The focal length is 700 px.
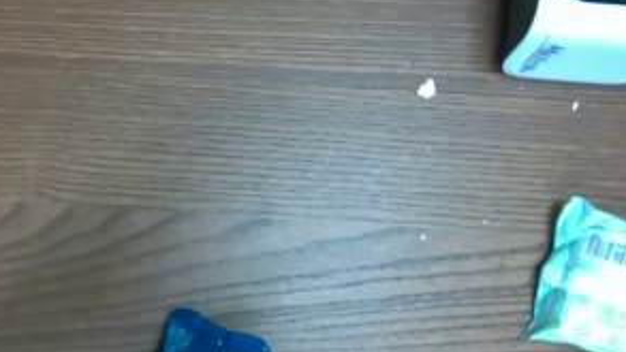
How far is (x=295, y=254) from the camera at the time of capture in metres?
0.413

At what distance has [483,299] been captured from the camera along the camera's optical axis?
1.395ft

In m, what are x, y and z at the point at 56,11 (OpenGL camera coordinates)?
(-0.157, 0.101, -0.414)

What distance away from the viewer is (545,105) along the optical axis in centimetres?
44.8

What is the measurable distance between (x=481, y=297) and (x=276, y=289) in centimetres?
12.1

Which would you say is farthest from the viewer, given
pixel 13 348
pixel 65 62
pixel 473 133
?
pixel 473 133

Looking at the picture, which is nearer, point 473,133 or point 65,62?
point 65,62

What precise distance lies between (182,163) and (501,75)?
0.651 ft

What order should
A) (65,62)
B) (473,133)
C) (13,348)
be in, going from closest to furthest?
(13,348) → (65,62) → (473,133)

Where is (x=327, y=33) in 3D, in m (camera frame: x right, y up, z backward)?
(0.007, 0.086, -0.436)

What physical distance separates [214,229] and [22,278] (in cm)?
11.8

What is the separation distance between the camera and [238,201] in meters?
0.412

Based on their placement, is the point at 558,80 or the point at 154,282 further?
the point at 558,80

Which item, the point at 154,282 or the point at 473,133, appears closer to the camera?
the point at 154,282

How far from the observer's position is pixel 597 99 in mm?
454

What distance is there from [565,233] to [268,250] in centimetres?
17.5

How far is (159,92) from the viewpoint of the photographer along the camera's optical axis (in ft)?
1.362

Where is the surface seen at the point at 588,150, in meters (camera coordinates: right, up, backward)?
(0.161, 0.014, -0.448)

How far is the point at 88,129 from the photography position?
1.331ft

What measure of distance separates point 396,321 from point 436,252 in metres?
0.047

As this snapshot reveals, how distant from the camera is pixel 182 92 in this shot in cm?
41.7

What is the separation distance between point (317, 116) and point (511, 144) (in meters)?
0.117

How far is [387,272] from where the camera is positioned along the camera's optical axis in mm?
419
